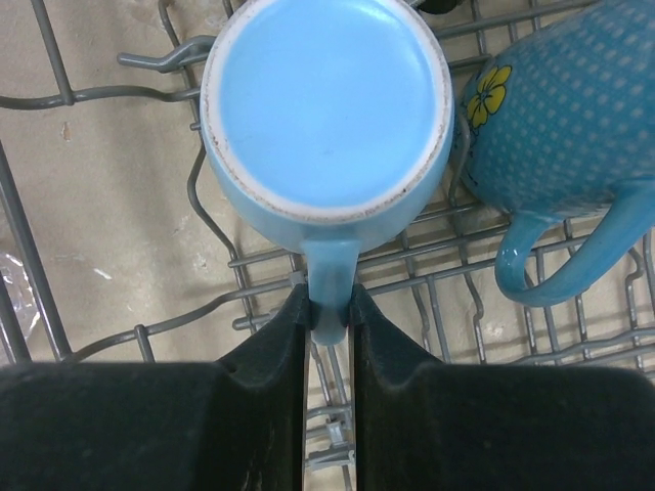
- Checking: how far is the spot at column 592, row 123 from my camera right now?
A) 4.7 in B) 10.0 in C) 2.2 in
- A)
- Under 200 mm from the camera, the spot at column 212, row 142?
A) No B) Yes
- B)
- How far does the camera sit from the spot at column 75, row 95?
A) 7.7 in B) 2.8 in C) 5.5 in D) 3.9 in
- A)
